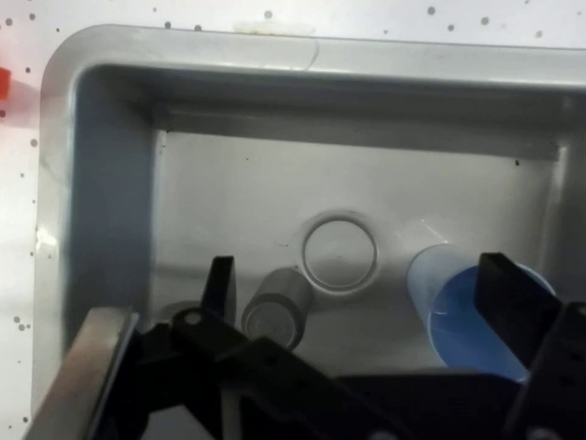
distance camera the gray sink located at 319,55
Answer in mm.
163 millimetres

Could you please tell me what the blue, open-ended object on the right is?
A blue cup

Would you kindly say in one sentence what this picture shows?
The picture shows a robot gripper over a gray sink-like basin holding a blue cup and a dark gray cylindrical object.

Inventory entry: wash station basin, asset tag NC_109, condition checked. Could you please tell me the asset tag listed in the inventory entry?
NC_109

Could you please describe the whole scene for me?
A gray rectangular basin, which looks like a sink, is set on a white speckled surface and seen from above. Inside it are a blue cup lying on its side, a small dark gray cylindrical object and a round ring on the bottom. Black gripper fingers reach in from the lower edge, and part of a red object shows at the left edge.

